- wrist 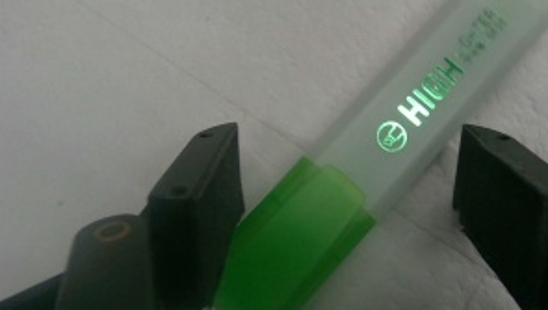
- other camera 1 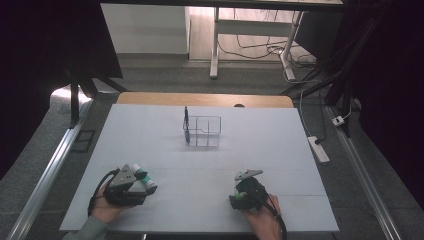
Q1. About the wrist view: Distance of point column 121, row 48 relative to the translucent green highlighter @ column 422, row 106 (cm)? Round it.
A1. about 8 cm

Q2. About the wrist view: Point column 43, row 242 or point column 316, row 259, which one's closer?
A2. point column 316, row 259

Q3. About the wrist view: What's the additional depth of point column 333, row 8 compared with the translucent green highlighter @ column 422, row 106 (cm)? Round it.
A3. about 2 cm

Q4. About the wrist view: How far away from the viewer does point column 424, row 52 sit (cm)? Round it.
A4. about 10 cm

